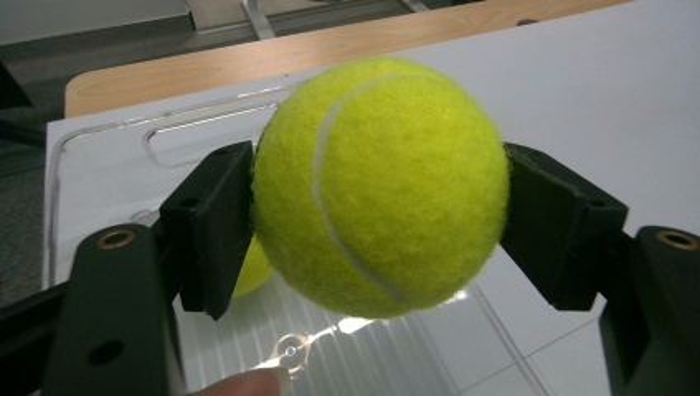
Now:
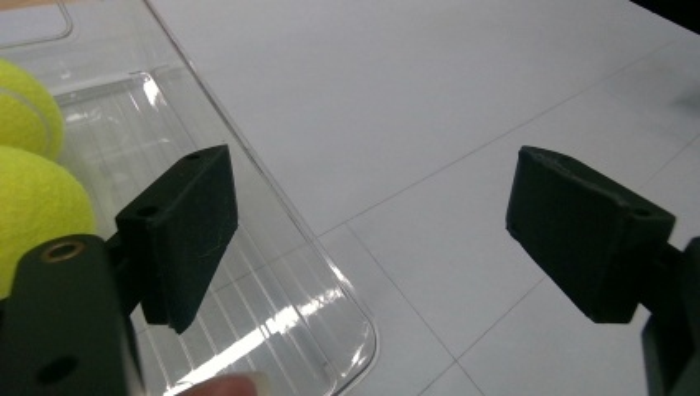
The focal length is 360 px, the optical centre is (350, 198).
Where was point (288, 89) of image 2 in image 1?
hidden
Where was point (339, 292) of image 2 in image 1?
out of view
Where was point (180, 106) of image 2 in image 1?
hidden
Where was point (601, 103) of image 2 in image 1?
out of view
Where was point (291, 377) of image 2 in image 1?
out of view
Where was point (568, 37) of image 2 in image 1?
out of view
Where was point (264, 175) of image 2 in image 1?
hidden
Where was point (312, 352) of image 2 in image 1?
out of view
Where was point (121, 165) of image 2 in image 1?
hidden
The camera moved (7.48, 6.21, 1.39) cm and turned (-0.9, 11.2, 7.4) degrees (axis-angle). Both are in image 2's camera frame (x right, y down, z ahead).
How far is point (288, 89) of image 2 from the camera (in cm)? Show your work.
In image 1: hidden, so can't triangulate
Depth by eye ≈ 27.2 cm
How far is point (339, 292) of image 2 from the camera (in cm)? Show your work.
In image 1: out of view, so can't triangulate
Depth by eye ≈ 18.2 cm
